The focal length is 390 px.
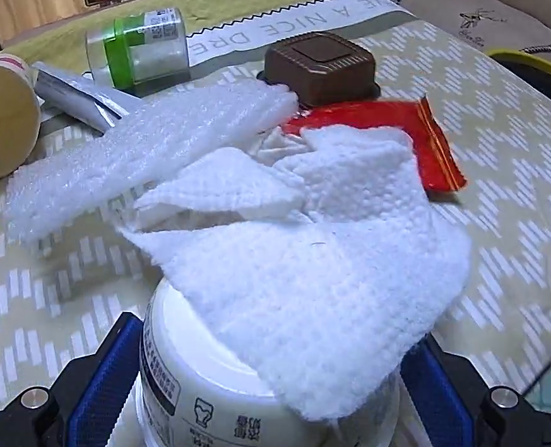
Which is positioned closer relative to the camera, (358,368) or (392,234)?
(358,368)

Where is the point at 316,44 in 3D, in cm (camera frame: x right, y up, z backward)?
(2.8, 12.0, -24.0)

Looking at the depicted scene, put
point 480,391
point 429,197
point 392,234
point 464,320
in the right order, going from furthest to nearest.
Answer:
point 429,197 > point 464,320 > point 392,234 > point 480,391

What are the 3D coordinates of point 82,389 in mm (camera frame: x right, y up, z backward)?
(-43, -38, -74)

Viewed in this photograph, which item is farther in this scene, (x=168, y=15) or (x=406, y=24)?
(x=406, y=24)

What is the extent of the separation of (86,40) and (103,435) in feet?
0.802

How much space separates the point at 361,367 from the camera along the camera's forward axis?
0.279 ft

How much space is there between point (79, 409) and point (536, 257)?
0.201 meters

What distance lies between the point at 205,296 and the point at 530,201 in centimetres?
19.4

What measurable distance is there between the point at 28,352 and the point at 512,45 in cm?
124.2

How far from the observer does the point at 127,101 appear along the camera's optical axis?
22.0cm

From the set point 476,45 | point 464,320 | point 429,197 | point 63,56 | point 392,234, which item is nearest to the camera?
point 392,234

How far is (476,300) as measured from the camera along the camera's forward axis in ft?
0.496

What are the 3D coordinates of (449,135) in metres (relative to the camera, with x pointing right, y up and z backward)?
(0.110, 0.055, -0.224)

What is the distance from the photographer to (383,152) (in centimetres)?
12.9

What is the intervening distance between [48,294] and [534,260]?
0.234 m

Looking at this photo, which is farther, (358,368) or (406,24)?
(406,24)

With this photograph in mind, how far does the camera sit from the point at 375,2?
0.336 metres

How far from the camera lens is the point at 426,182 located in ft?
0.607

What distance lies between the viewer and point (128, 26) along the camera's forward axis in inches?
8.90

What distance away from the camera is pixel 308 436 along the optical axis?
8.4cm

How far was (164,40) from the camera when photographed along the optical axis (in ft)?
0.768
